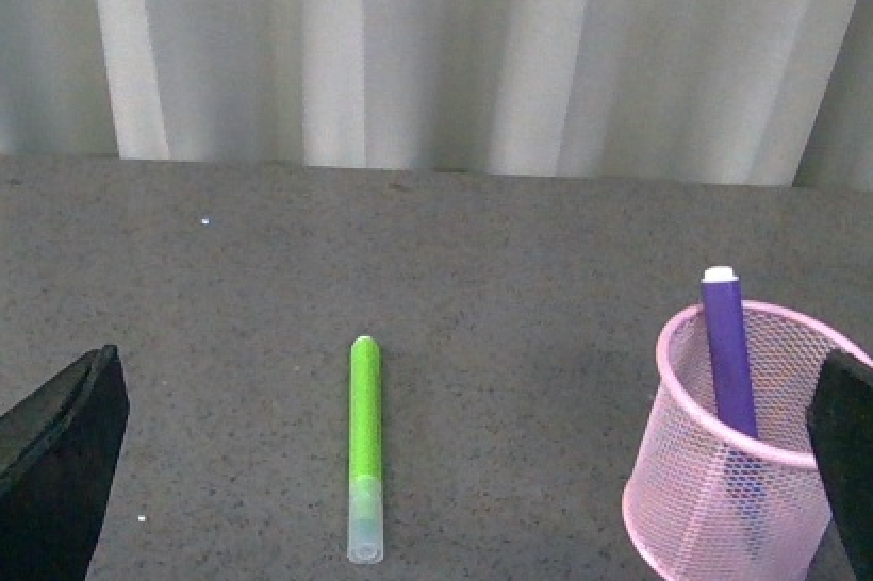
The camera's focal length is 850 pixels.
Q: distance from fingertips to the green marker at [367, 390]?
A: 0.349 m.
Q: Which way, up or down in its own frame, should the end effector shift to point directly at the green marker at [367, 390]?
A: Down.
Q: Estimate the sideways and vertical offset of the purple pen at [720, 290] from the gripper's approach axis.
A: Right: 0.132 m, down: 0.137 m.
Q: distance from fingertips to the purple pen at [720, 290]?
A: 0.283 m.
